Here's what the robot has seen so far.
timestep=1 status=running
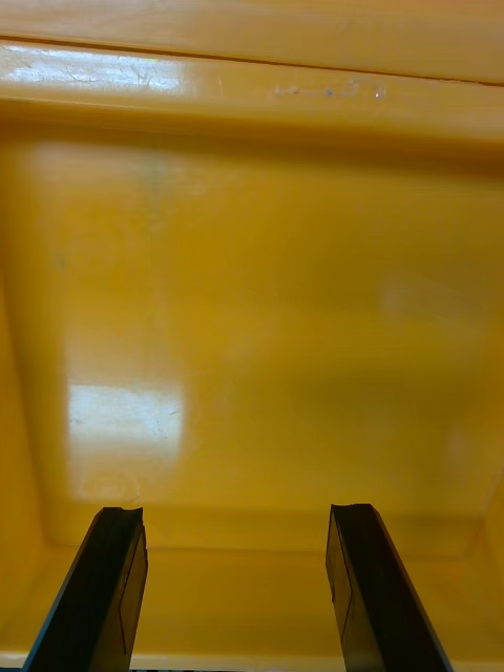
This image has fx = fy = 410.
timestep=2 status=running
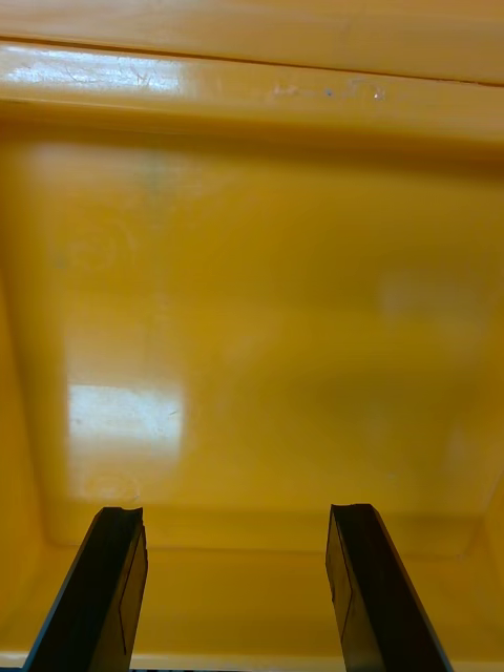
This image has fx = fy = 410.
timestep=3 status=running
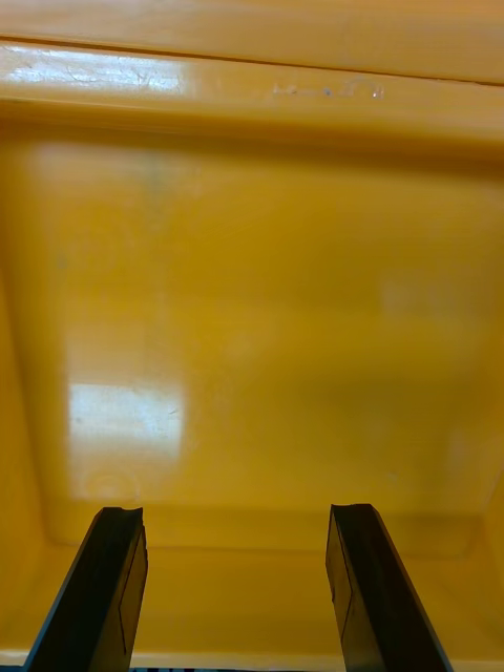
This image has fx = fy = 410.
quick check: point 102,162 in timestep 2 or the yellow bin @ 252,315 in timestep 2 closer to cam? point 102,162 in timestep 2
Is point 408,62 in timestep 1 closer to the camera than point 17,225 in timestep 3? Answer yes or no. yes
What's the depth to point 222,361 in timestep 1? 22.9 cm
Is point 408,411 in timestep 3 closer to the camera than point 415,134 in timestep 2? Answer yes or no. no
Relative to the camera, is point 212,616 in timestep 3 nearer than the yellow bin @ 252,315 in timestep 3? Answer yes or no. no
